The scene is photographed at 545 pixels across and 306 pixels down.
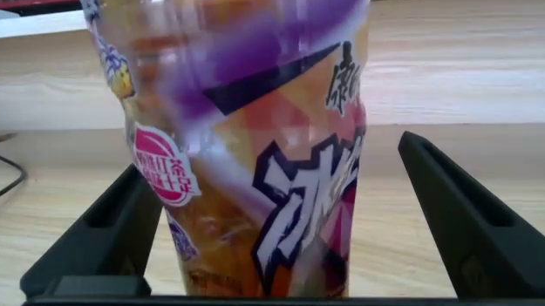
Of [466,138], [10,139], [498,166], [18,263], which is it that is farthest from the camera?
[10,139]

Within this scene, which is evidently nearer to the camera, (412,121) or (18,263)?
(18,263)

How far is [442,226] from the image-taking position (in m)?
0.094

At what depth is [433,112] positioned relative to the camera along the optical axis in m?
0.404

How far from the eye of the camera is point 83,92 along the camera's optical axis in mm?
486

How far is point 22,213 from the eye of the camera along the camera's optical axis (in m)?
0.298

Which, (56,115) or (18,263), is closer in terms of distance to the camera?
(18,263)

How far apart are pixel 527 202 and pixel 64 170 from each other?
1.699ft

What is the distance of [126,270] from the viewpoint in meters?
0.077

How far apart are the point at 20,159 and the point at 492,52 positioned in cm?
66.9

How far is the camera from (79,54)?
44.9cm

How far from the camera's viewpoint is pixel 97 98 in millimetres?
486

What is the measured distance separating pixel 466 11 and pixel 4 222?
552mm

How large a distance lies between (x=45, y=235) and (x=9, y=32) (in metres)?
0.264

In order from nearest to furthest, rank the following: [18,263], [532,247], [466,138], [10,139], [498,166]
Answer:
[532,247]
[18,263]
[498,166]
[466,138]
[10,139]

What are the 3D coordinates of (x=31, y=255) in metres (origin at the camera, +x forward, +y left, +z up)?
(0.238, 0.204, -0.087)

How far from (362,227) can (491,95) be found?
294 millimetres

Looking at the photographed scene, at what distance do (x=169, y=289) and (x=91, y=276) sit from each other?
15.6 centimetres

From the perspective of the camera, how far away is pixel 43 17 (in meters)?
0.329

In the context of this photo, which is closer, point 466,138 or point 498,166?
point 498,166

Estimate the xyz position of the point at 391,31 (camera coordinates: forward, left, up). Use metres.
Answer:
(0.353, -0.147, 0.150)

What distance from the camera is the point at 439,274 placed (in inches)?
7.49

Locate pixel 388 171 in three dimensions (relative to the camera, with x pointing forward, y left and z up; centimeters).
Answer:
(31.0, -12.6, -2.0)
